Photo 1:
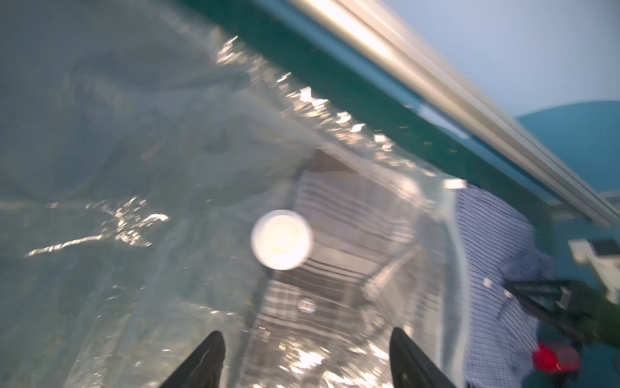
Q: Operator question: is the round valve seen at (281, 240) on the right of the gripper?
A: No
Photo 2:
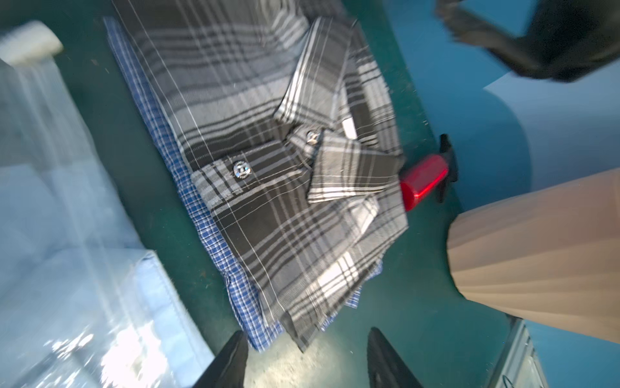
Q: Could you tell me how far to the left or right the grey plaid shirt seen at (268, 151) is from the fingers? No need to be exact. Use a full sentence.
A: The left-right offset of the grey plaid shirt seen at (268, 151) with respect to the end effector is 3 cm to the left.
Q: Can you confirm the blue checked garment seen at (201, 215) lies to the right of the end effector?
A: No
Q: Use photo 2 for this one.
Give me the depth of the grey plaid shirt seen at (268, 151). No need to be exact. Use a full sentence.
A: From the look of it, the grey plaid shirt seen at (268, 151) is 18 cm from the camera.
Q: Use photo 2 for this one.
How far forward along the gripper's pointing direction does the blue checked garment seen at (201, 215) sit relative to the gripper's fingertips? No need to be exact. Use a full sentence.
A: Measured along the approach axis, the fingertips are short of the blue checked garment seen at (201, 215) by 9 cm.
